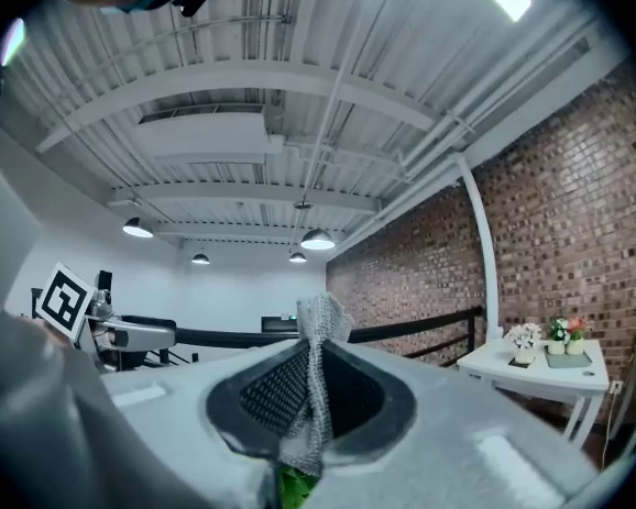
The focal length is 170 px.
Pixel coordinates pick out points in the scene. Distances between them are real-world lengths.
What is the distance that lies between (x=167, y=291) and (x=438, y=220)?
6855 mm

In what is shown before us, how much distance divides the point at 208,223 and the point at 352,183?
3.830 metres

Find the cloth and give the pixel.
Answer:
(318, 336)

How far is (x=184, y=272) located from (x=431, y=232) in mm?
6403

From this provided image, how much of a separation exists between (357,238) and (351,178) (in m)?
1.600

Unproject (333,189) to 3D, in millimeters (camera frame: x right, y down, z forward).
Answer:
(287, -1166, 2871)

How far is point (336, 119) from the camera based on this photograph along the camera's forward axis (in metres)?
1.531

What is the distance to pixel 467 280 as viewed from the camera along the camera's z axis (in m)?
1.371

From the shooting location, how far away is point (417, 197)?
6.892ft

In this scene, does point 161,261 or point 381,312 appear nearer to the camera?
point 381,312

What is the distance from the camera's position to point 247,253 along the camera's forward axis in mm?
5150

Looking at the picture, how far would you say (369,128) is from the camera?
1611 mm

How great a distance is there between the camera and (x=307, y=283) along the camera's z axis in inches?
215.45

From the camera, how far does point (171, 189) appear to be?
7.431ft

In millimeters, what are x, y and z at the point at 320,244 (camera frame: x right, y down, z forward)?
(41, -148, 2468)

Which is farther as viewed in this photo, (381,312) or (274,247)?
(274,247)

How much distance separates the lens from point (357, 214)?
3.804 metres
